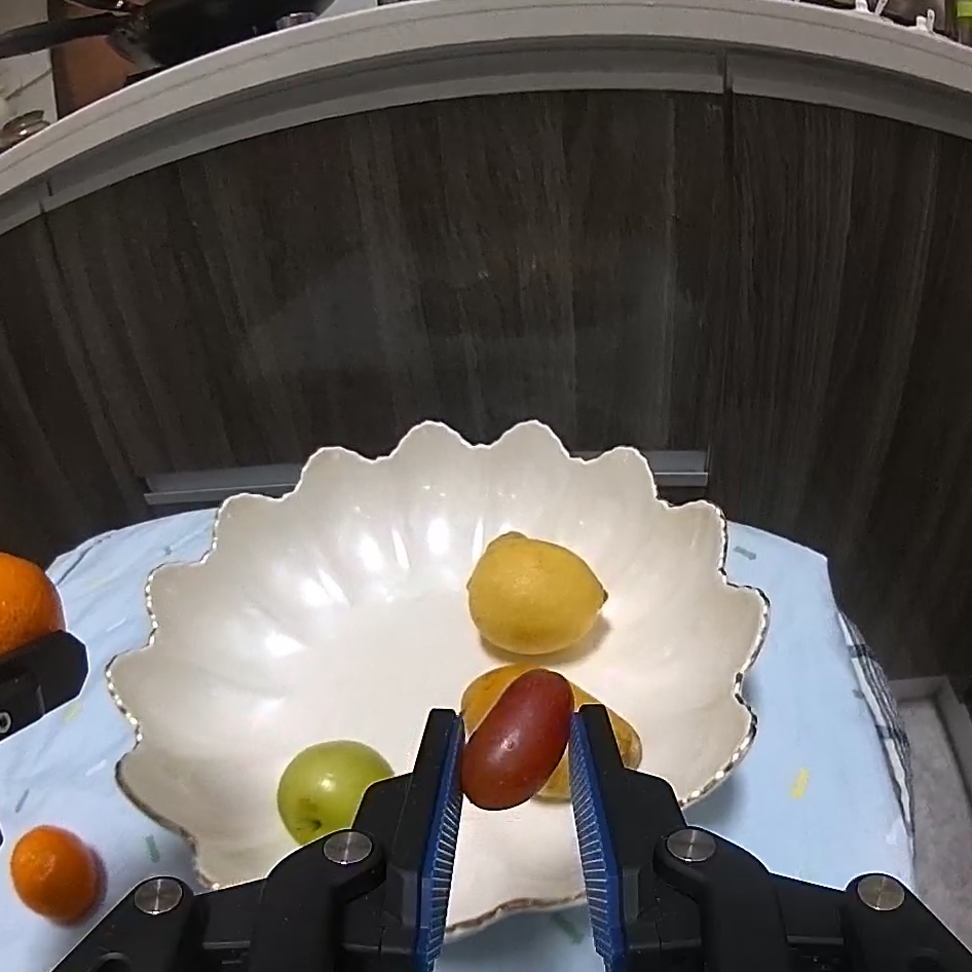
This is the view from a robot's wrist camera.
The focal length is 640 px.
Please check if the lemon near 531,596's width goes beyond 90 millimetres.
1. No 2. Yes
1
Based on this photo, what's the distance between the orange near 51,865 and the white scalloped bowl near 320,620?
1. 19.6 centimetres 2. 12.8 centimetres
1
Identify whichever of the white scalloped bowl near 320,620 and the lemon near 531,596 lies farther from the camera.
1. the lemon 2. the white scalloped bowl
2
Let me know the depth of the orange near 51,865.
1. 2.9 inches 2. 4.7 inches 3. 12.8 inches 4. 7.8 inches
4
